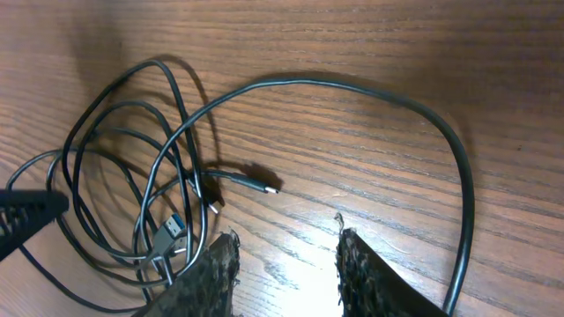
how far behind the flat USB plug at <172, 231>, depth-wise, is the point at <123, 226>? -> about 43 mm
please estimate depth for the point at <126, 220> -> about 258 mm
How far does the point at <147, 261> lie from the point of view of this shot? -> about 230 mm
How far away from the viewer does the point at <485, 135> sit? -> about 139 mm
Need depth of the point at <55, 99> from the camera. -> about 298 mm
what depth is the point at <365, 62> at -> about 162 mm
